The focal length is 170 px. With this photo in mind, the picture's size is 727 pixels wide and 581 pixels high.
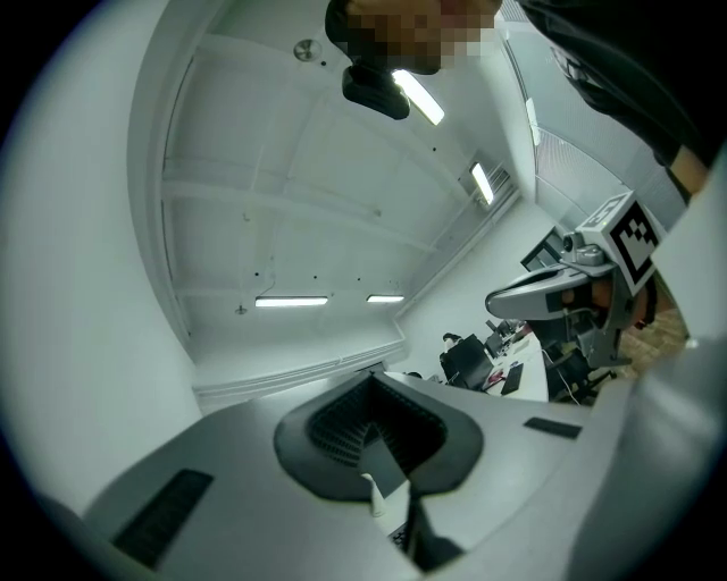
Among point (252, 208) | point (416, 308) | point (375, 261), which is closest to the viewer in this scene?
point (252, 208)

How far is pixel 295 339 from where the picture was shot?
138.96 inches

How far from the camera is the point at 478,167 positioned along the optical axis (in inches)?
75.25

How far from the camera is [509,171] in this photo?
2.448 m

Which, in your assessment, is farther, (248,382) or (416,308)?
(416,308)

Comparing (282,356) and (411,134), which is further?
(282,356)

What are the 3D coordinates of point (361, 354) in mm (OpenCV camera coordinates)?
(-132, 1551, 4004)

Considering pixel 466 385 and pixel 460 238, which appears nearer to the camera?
pixel 466 385

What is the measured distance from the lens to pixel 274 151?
1.473m

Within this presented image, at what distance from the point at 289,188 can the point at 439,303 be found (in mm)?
4247

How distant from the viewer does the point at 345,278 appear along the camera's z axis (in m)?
3.765

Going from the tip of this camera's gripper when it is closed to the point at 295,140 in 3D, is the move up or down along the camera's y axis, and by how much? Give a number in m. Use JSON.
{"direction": "up", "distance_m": 1.763}

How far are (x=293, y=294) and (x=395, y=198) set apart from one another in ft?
8.633

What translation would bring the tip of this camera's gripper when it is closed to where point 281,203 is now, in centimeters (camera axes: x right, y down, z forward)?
(-105.6, -111.6, 172.5)

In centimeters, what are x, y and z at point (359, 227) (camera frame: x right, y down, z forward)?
(-12.6, -103.1, 269.7)

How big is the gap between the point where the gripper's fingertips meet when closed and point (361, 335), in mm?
4574

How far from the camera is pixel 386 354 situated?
4.655 metres

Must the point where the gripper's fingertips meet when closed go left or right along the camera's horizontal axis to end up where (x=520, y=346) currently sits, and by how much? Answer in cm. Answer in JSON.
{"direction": "right", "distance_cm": 173.2}

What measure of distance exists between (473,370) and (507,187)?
404.1 centimetres

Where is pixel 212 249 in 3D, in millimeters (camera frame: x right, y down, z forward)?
(-2133, -578, 1872)

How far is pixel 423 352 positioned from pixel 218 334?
5007 millimetres

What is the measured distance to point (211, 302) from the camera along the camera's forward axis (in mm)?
2372

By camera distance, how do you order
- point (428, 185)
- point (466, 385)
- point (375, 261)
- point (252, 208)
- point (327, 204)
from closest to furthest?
point (466, 385)
point (252, 208)
point (327, 204)
point (428, 185)
point (375, 261)

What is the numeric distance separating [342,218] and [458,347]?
2.219m

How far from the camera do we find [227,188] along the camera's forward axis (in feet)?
4.573

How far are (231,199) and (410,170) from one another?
2.633 m

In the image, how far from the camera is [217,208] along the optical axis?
1562 mm
